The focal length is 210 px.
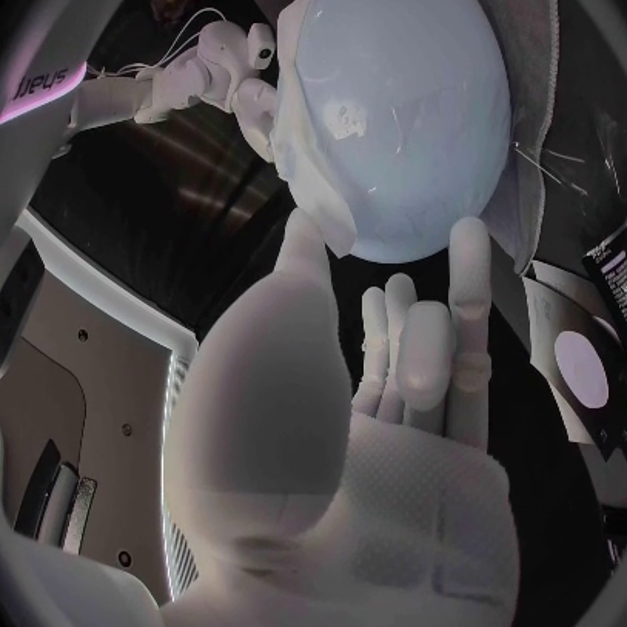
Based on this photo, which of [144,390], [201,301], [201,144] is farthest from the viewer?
[201,301]

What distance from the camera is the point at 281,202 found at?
113.7cm

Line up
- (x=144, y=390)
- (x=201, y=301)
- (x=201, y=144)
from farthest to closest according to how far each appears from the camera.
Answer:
(x=201, y=301) → (x=144, y=390) → (x=201, y=144)

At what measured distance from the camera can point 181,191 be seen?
88.6 cm

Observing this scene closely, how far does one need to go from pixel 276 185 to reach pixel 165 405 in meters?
1.302

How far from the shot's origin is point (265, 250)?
4.126 feet

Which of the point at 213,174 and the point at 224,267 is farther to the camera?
the point at 224,267

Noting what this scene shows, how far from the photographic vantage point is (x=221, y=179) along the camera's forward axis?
3.061ft

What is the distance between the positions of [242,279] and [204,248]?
0.967 feet

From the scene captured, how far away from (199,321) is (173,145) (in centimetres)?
104.7

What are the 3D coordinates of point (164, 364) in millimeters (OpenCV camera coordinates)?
(-1032, 274, 1231)

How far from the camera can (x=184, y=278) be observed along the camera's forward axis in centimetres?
121.6

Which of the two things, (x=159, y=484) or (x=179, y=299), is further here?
(x=179, y=299)

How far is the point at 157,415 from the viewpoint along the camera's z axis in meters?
1.093

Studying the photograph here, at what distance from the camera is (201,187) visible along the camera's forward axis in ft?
3.009

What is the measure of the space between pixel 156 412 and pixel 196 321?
0.620 metres

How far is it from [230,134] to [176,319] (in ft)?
3.663

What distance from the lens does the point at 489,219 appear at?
7.11 inches

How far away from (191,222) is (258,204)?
0.380 meters

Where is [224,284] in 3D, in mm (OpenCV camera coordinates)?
(-610, -160, 1363)

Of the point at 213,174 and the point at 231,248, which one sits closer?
the point at 213,174

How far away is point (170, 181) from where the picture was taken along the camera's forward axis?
2.721 feet

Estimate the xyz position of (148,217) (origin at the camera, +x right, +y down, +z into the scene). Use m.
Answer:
(-0.892, -0.409, 0.896)
